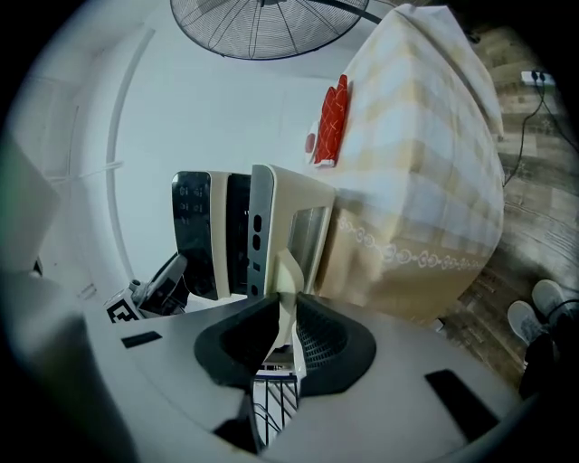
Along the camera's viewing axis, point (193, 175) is 15.9cm out.
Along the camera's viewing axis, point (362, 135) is 14.4cm out.
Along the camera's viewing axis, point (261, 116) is 50.2cm out.
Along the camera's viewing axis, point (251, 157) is 56.8cm out.
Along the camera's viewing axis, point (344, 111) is 17.4cm out.
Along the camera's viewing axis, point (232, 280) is 23.6cm out.
